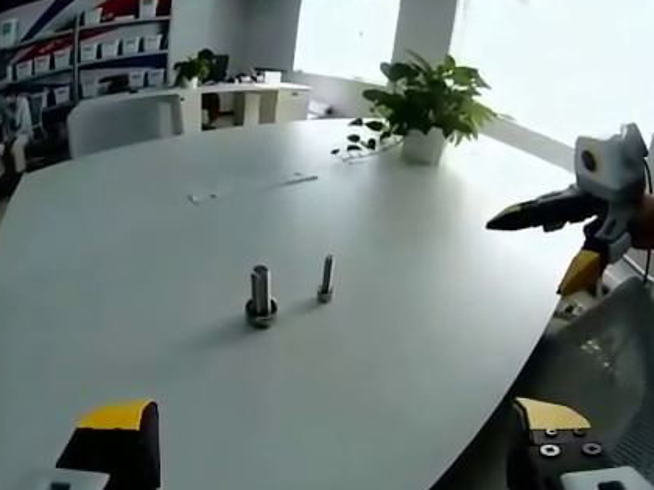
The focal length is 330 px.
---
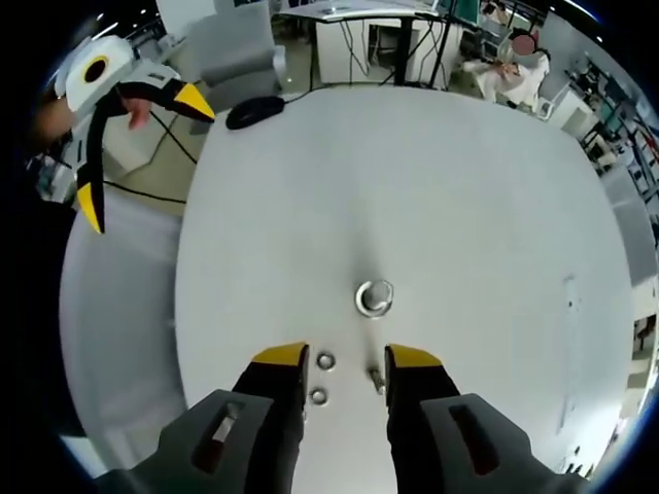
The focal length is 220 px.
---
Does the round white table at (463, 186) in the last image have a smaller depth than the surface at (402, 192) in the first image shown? yes
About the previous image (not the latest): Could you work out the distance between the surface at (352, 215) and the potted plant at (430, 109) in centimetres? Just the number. 50.9
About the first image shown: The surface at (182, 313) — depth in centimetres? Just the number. 34.6
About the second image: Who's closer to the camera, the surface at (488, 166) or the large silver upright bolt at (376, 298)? large silver upright bolt at (376, 298)
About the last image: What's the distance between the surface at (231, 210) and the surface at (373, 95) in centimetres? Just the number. 32.7
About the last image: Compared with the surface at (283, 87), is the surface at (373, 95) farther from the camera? no
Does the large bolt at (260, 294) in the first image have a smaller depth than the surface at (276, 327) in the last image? no
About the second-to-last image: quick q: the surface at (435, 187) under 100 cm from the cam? yes
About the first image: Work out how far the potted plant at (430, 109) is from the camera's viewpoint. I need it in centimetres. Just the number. 88.2
